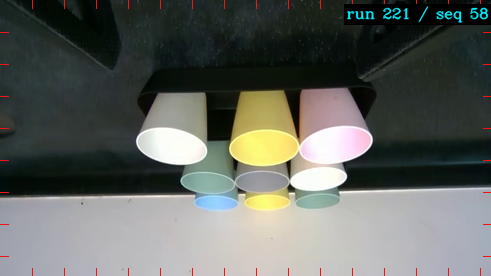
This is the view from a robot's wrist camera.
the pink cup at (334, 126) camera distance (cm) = 23.7
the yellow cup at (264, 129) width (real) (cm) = 6.5
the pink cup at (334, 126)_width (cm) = 6.7
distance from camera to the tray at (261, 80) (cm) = 27.1
